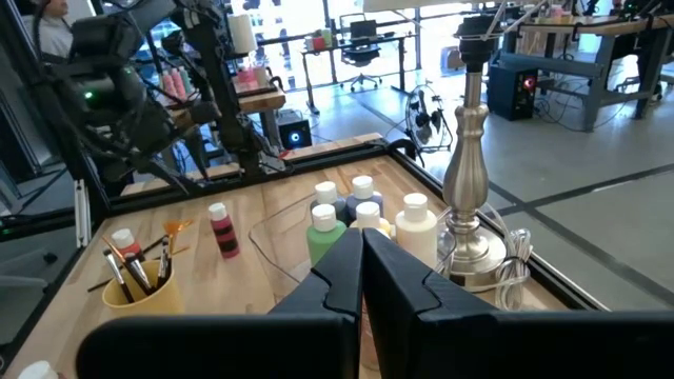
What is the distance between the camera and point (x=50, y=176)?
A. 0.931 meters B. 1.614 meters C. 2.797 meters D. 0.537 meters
C. 2.797 meters

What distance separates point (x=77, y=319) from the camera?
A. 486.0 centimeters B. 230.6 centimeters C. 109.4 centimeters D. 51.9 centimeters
D. 51.9 centimeters

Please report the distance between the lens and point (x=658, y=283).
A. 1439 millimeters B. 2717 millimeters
A. 1439 millimeters

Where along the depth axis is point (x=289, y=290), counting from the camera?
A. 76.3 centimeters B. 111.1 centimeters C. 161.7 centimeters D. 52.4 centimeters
D. 52.4 centimeters

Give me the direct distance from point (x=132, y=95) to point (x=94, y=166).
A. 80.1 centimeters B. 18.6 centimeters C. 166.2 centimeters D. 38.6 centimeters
D. 38.6 centimeters

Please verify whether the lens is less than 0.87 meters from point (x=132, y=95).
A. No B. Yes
B. Yes

